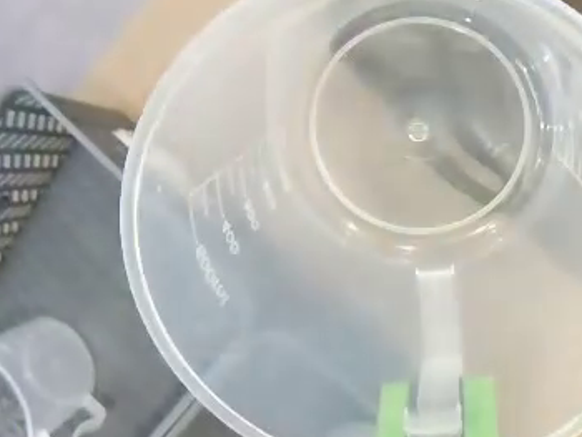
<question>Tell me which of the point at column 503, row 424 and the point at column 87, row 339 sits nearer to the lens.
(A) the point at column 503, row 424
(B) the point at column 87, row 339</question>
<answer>(A)</answer>
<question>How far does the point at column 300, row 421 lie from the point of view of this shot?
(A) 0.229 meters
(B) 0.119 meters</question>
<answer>(B)</answer>
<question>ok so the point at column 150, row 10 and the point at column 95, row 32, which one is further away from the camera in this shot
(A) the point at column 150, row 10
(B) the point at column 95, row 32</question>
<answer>(B)</answer>
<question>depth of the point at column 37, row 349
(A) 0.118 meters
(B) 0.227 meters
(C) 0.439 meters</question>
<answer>(C)</answer>
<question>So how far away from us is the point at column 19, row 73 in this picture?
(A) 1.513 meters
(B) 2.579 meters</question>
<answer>(A)</answer>
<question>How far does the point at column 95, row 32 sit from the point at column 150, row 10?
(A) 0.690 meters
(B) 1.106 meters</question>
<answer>(B)</answer>
